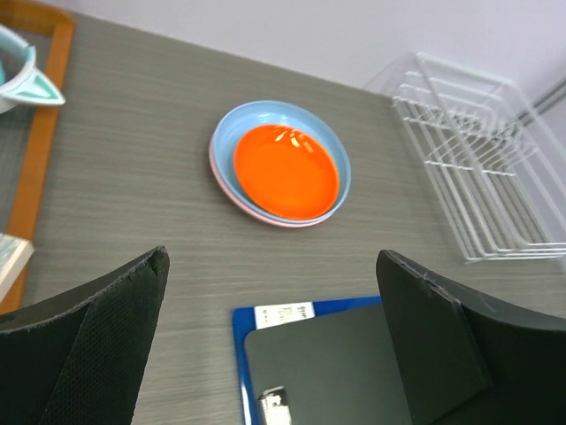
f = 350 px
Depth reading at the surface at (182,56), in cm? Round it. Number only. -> 56
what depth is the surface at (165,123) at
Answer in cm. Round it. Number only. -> 47
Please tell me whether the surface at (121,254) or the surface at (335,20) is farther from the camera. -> surface at (335,20)
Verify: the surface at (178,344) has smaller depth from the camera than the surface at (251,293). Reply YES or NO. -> YES
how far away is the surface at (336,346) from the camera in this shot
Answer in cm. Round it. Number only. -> 39
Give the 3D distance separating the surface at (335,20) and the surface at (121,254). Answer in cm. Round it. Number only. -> 50
